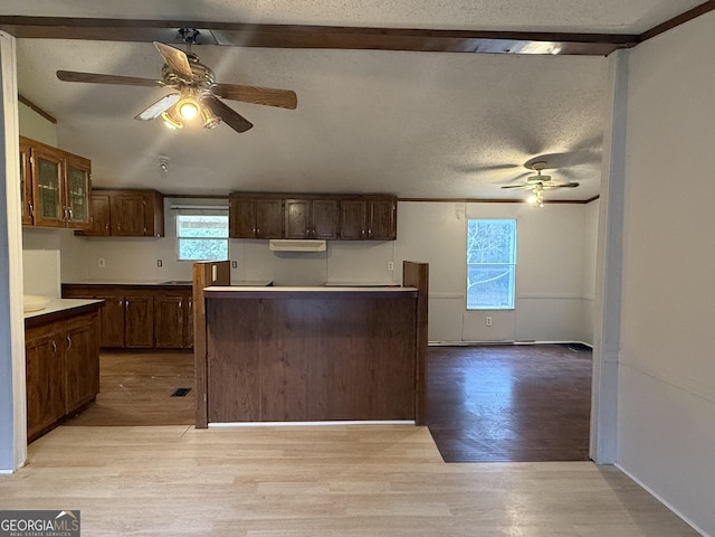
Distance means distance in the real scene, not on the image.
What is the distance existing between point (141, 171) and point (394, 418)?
4.24 metres

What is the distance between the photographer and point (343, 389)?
2.92 meters

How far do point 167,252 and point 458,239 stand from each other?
4.39m

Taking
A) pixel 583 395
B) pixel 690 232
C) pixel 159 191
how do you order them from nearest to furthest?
pixel 690 232 < pixel 583 395 < pixel 159 191

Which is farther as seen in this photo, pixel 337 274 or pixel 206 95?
pixel 337 274

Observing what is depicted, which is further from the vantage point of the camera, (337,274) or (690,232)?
(337,274)

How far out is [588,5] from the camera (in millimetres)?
1952

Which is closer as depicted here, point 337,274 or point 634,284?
point 634,284

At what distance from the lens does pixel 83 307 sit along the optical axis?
122 inches

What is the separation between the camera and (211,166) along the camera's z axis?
15.1ft

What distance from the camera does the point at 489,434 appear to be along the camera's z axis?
9.26 feet

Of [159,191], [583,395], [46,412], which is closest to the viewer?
[46,412]

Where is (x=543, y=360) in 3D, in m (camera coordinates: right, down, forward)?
(2.41, 1.19, 4.93)

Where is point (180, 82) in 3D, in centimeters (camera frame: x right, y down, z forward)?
(-92, -97, 198)

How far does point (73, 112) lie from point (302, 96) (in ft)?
6.94

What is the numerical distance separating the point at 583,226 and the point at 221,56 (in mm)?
5545

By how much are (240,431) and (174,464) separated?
20.6 inches

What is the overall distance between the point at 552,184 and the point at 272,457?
383 centimetres

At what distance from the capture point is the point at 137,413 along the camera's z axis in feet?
10.2

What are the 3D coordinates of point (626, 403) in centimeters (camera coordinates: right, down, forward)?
(164, 82, 232)

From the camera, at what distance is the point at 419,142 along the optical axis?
396cm

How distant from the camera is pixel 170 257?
5691 millimetres

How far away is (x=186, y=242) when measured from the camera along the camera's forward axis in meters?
5.71
